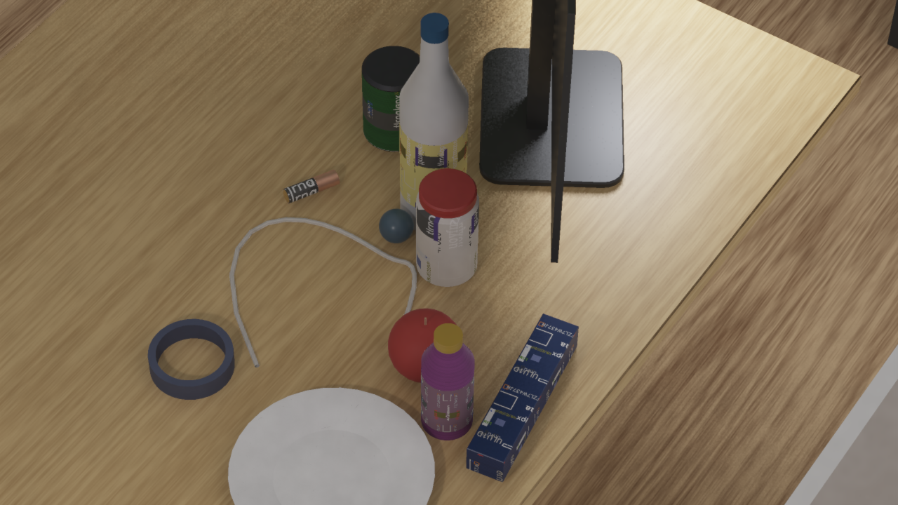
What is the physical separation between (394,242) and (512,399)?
272 mm

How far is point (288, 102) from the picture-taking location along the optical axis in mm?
2846

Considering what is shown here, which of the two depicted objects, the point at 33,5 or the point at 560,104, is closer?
the point at 560,104

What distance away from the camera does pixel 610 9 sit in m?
2.96

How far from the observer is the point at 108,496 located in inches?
97.55

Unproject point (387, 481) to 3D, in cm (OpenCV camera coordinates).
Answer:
(-6.4, 24.1, 248.9)

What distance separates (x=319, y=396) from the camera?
2545mm

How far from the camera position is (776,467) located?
11.273ft

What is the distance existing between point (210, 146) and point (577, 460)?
2.960 feet

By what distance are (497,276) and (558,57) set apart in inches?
11.06

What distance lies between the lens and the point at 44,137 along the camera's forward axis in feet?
9.20

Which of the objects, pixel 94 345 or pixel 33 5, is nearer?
pixel 94 345

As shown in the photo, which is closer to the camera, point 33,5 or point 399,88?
point 399,88

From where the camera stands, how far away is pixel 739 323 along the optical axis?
11.833 ft

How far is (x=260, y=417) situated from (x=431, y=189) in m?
0.31

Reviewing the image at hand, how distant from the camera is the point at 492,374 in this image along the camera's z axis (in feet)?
8.48

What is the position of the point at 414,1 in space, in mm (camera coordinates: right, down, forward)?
(-43, -313, 2961)
